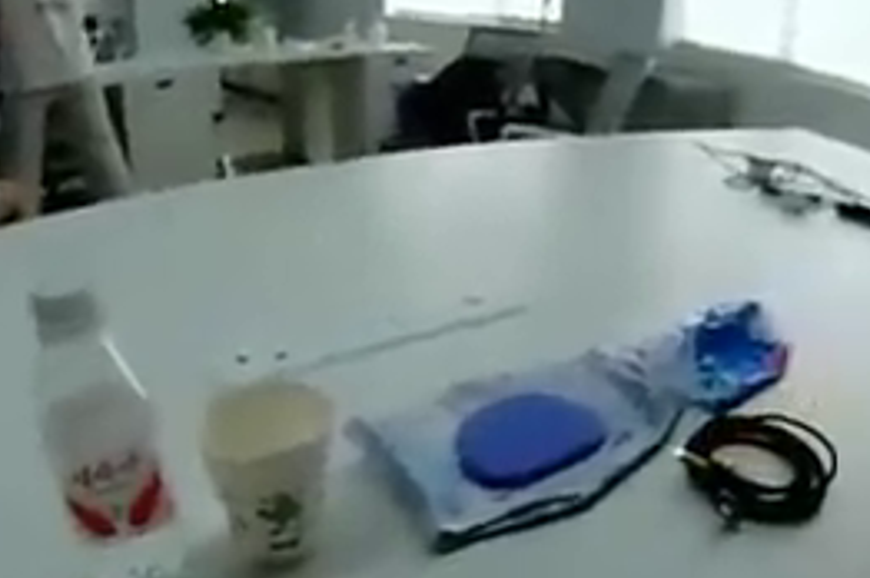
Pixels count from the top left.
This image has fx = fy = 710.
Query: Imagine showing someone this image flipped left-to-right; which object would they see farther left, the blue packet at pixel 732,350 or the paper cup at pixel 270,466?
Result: the blue packet
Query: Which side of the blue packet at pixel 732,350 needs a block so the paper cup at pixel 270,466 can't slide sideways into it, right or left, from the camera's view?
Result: left
